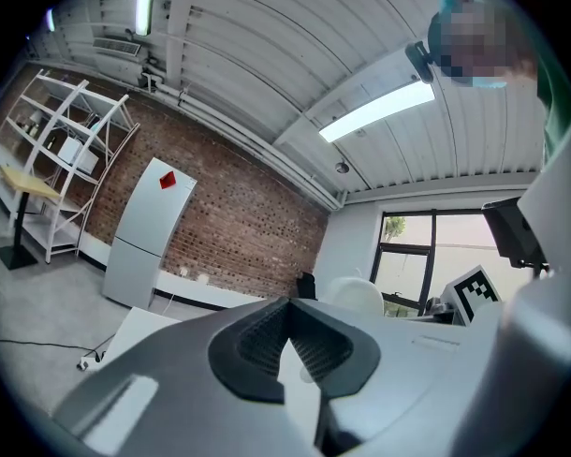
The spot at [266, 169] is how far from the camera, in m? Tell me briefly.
The camera sees the spot at [266, 169] at a depth of 2.29 meters.
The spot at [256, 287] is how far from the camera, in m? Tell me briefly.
The camera sees the spot at [256, 287] at a depth of 2.20 meters.
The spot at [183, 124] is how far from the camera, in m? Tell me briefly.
The camera sees the spot at [183, 124] at a depth of 1.53 meters.
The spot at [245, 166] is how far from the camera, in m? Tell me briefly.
The camera sees the spot at [245, 166] at a depth of 2.10 meters.
